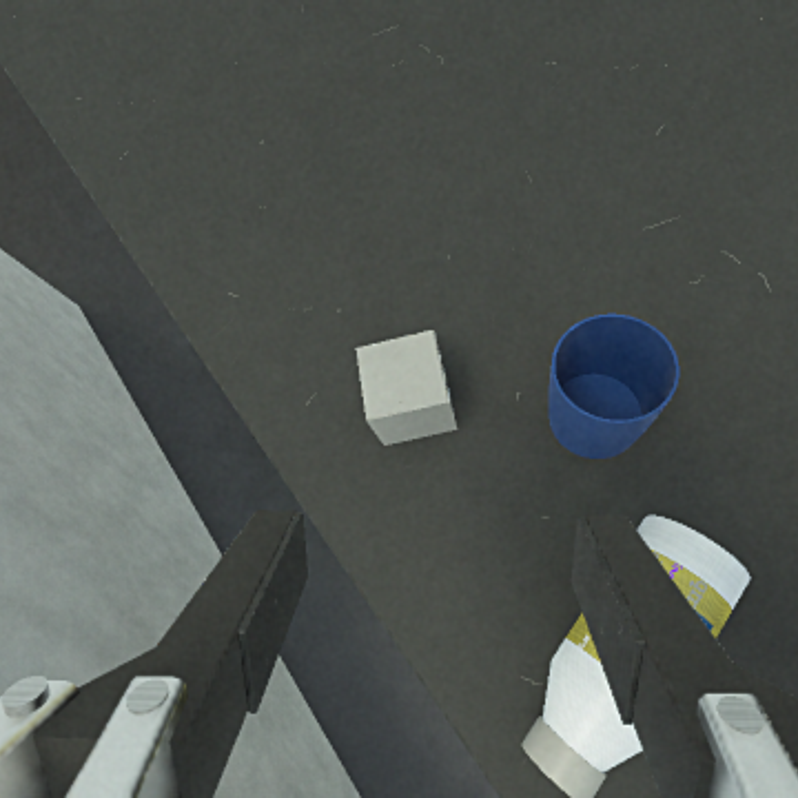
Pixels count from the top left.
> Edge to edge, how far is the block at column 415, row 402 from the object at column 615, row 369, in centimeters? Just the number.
4.7
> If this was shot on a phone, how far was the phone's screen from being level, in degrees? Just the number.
26
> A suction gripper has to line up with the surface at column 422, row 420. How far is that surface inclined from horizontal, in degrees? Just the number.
89
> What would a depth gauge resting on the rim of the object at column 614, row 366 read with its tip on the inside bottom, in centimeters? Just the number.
5.6
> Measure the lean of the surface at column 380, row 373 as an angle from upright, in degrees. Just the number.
90
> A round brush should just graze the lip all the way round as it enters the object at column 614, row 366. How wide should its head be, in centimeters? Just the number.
4.9
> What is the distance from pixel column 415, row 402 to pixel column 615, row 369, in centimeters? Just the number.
10.7
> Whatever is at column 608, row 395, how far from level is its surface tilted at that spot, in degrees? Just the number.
0
